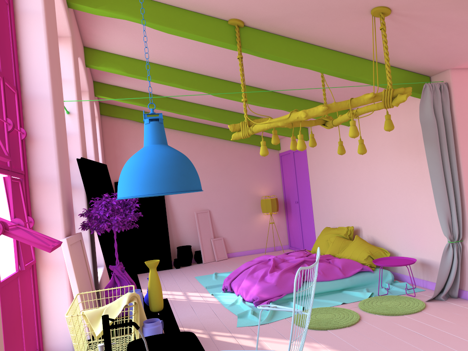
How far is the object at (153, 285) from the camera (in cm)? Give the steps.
Edges: (152, 260), (157, 312)
Actual size ≈ 40.5 cm
Apparent size = √((157 − 152)² + (312 − 260)²) = 52 px
Focal length ≈ 410 px
Distance = focal length × actual size / apparent size = 410 × 40.5 / 52 = 319.3 cm
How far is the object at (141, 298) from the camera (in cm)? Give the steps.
Edges: (128, 290), (143, 311)
Actual size ≈ 19.1 cm
Apparent size = √((143 − 128)² + (311 − 290)²) = 26 px
Distance = focal length × actual size / apparent size = 410 × 19.1 / 26 = 301.2 cm
